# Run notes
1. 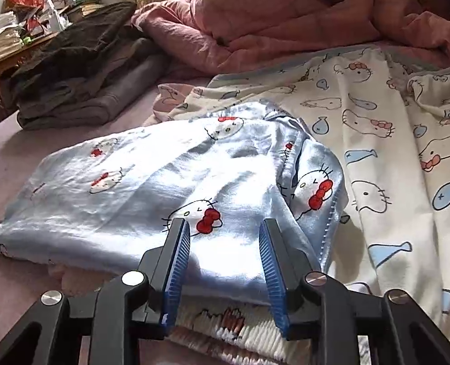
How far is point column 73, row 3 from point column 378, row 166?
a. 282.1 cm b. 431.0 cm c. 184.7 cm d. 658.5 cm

c.

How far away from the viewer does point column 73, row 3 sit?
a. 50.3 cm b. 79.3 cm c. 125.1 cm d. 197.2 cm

c.

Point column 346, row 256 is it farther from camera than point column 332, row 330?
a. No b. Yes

b.

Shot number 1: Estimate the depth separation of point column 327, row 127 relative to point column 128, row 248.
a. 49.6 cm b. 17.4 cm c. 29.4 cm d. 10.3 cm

d.

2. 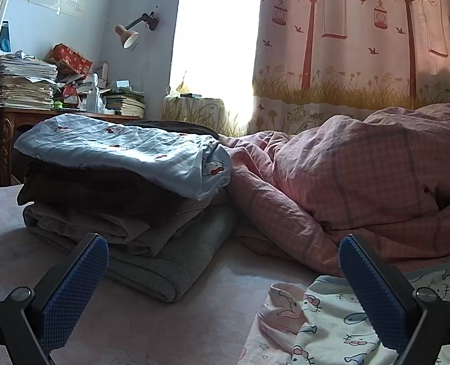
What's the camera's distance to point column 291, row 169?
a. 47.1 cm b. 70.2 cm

a.

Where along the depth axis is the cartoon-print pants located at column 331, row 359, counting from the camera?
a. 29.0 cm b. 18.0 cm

b.

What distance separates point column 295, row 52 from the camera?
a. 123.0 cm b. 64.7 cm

a.

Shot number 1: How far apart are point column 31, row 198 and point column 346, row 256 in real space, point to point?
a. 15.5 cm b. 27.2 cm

b.

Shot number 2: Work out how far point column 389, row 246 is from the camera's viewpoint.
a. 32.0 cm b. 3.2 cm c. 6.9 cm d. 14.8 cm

a.

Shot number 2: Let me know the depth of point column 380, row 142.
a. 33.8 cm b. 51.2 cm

a.

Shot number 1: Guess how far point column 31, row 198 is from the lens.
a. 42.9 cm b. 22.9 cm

b.

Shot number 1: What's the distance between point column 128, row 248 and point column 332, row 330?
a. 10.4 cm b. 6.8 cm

a.

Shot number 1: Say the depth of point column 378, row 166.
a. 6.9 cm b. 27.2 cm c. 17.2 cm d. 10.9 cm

c.

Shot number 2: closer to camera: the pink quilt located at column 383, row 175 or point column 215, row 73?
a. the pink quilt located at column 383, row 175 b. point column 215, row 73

a.

